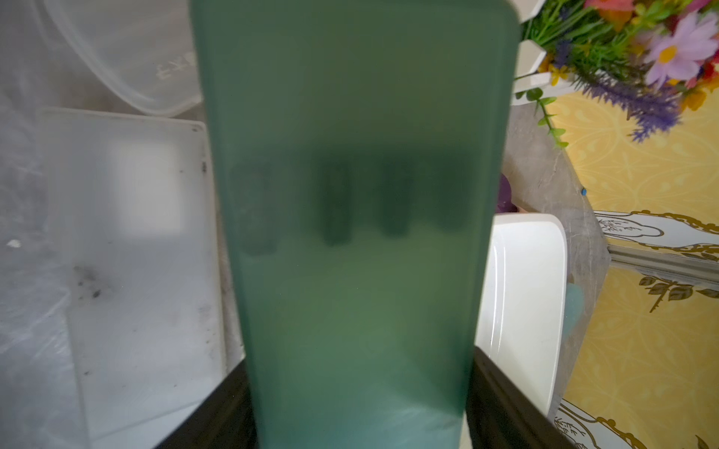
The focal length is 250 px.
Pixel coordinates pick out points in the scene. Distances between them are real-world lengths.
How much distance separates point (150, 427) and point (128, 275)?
91 millimetres

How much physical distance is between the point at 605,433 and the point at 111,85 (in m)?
0.918

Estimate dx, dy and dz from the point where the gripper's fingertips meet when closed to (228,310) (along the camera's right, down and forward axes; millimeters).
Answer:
(-90, 9, 75)

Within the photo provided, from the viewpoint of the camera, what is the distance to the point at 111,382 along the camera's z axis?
0.141 m

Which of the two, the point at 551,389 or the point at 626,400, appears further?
the point at 626,400

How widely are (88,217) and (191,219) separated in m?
0.044

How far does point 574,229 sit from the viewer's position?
0.488 metres

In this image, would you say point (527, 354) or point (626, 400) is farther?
point (626, 400)

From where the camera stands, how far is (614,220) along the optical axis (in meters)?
0.562

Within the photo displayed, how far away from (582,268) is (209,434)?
689 mm

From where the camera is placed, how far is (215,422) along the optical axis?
2.55 inches

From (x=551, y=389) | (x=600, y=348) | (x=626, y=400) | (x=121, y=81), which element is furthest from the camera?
(x=600, y=348)

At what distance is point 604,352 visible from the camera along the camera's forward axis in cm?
58.7

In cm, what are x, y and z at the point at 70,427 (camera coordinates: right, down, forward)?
(-15.9, 10.8, 13.8)

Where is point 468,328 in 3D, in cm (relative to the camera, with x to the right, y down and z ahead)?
(3.1, 3.0, 7.2)

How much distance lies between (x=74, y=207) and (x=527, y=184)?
477mm

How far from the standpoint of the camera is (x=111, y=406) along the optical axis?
0.142m

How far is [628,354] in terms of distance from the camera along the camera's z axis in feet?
1.840

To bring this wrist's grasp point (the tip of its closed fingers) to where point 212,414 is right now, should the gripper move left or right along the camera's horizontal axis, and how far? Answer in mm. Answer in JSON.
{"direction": "left", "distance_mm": 40}

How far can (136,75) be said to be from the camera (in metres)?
0.151

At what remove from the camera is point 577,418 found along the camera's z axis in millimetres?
569

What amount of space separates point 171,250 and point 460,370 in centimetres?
16.3

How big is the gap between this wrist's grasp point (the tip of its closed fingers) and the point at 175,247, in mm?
129

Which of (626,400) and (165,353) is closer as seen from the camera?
(165,353)

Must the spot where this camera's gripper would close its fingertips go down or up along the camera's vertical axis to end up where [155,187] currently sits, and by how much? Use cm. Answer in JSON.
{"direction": "up", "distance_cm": 6.6}

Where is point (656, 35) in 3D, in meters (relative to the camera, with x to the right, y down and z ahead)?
(0.157, -0.091, 0.133)

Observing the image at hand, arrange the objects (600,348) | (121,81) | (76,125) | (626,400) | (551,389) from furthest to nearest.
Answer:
(600,348)
(626,400)
(551,389)
(121,81)
(76,125)
